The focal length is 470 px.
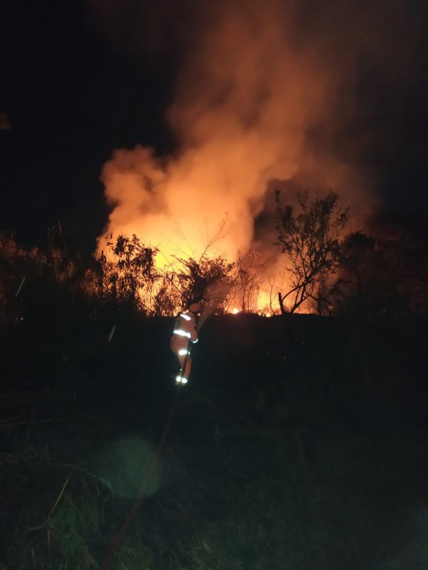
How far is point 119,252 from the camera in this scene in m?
11.5

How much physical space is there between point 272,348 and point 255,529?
17.4 feet

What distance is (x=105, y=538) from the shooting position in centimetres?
411

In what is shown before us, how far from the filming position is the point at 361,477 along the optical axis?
255 inches

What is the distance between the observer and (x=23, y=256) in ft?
35.4

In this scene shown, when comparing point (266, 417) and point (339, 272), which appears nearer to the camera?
point (266, 417)

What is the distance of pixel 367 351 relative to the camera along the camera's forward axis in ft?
32.3

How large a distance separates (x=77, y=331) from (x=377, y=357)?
248 inches

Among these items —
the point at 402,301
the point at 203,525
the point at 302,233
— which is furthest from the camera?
the point at 402,301

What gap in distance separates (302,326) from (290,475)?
5.79m

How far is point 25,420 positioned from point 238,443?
2835 millimetres

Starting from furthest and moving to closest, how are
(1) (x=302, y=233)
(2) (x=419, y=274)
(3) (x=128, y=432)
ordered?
(2) (x=419, y=274), (1) (x=302, y=233), (3) (x=128, y=432)

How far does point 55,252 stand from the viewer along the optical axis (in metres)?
11.3

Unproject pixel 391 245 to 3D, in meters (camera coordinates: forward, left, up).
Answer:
(18.16, -6.90, 1.55)

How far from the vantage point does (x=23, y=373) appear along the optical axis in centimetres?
727

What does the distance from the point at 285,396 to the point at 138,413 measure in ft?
9.54

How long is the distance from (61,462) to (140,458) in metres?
1.20

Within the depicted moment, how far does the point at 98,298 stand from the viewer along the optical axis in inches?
403

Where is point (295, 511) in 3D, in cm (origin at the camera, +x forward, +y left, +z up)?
(544, -94, -264)

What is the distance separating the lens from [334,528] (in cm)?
537

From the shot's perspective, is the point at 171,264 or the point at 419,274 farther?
the point at 419,274

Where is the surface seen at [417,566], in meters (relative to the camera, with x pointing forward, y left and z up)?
(4.88, -2.12, -2.94)

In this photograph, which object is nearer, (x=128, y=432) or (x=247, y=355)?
(x=128, y=432)
